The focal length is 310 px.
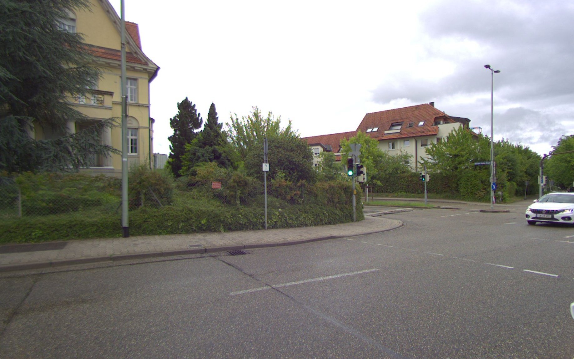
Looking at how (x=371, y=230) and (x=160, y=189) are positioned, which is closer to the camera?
(x=160, y=189)

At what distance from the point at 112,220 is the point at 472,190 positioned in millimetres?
37096

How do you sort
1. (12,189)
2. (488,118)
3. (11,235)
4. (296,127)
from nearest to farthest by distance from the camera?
1. (11,235)
2. (12,189)
3. (296,127)
4. (488,118)

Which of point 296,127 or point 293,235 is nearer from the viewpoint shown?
point 293,235

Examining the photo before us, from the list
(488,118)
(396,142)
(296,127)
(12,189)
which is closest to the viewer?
(12,189)

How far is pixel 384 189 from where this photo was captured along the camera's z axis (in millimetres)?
43866

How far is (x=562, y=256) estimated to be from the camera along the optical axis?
6.86 m

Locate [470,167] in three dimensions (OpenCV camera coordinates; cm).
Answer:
(2106, -130, 3537)

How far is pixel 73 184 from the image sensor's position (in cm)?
930

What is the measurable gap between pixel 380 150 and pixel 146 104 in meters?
33.3

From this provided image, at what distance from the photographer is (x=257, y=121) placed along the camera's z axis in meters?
17.0

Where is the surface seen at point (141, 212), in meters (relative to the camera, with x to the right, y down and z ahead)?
(-4.16, 0.92, 8.77)

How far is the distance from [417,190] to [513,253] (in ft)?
114

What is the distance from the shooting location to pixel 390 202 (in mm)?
29388

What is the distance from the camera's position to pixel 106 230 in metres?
8.27

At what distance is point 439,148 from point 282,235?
33249 millimetres

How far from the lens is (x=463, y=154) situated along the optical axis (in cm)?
3428

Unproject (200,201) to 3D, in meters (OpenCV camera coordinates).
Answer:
(-3.05, 0.75, 10.88)

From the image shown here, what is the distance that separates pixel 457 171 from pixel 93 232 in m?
37.8

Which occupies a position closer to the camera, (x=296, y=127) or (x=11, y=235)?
(x=11, y=235)

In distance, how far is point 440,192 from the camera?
37520 mm

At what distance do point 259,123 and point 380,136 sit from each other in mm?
36368

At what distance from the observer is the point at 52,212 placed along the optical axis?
861cm
